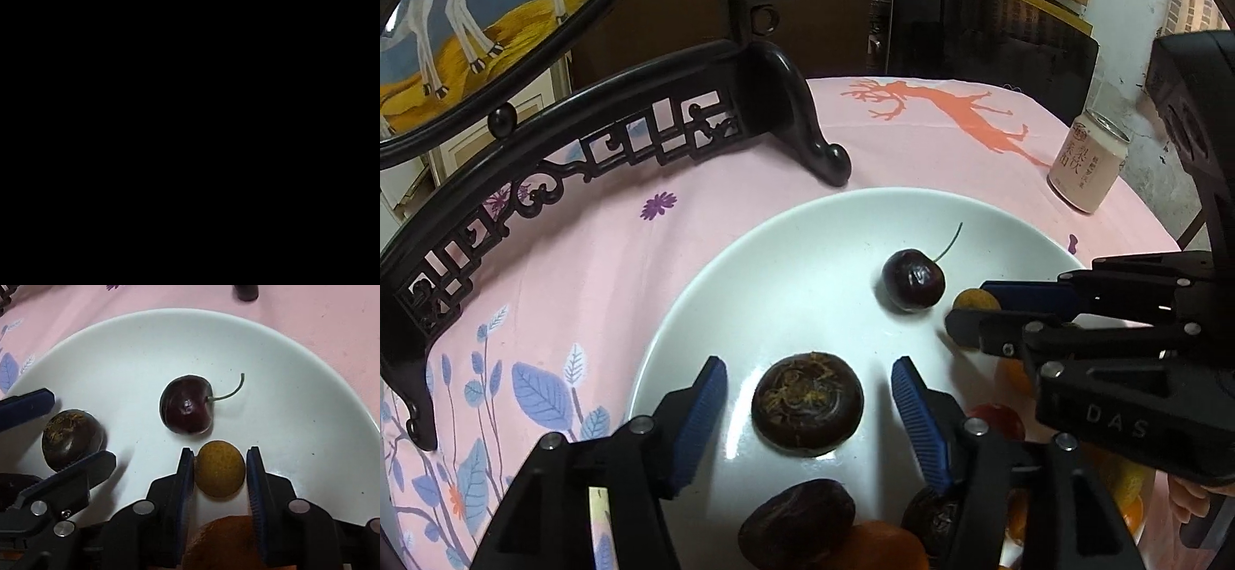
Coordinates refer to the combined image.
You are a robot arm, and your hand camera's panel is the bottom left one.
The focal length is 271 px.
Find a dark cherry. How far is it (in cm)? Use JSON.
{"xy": [187, 405], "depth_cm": 12.6}
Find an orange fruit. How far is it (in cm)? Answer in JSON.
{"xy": [238, 567], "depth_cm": 8.8}
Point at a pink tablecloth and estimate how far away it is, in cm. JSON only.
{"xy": [336, 311], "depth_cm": 17.6}
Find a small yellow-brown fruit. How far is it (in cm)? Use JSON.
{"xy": [220, 469], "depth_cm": 11.3}
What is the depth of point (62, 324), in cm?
21.7
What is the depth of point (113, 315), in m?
0.21
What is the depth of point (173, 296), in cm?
20.8
